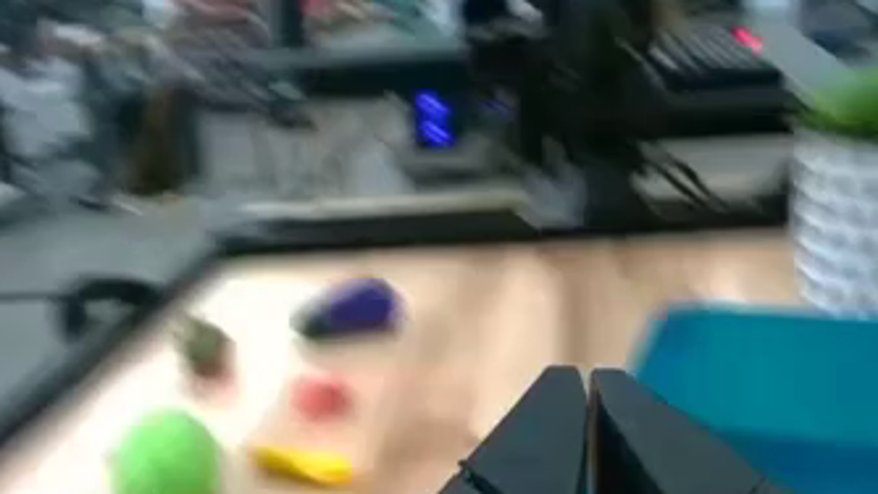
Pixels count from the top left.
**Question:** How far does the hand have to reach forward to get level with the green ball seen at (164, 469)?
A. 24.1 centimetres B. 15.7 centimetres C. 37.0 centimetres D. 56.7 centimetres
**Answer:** A.

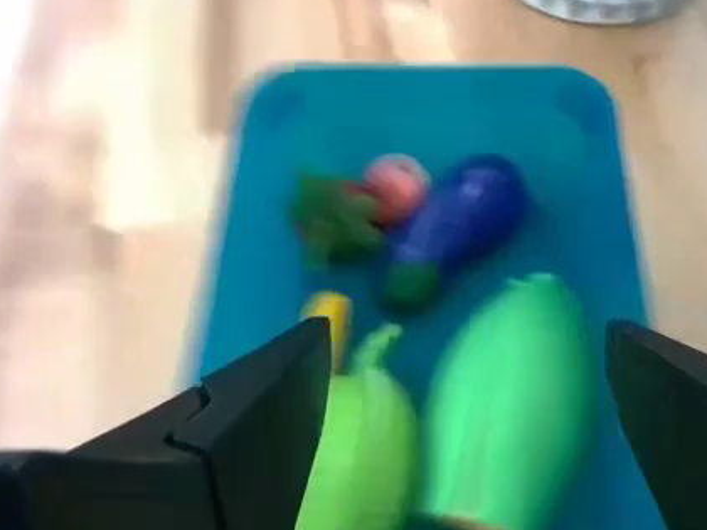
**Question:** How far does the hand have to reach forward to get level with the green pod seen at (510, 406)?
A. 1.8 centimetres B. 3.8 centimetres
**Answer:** B.

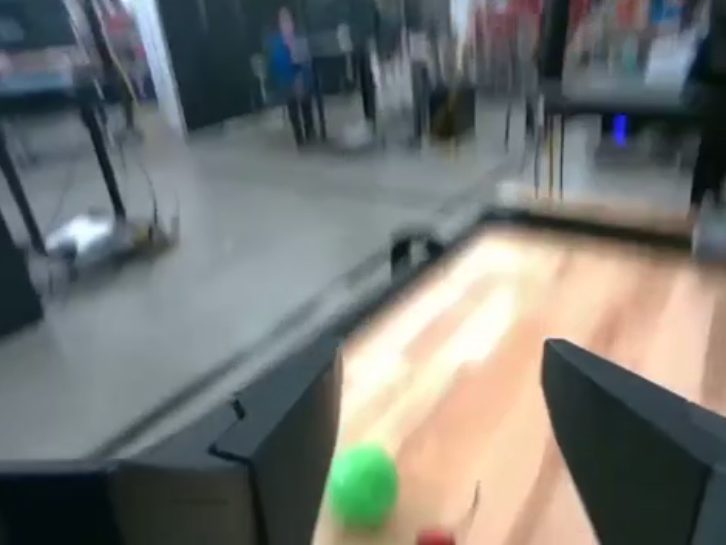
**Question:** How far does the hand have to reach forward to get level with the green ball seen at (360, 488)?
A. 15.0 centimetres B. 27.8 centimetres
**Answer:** A.

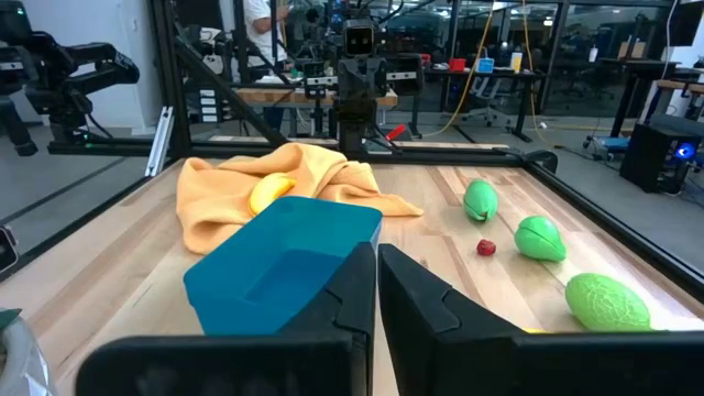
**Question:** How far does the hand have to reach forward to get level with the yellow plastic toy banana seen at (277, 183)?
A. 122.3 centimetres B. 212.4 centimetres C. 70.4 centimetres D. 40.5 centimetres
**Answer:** D.

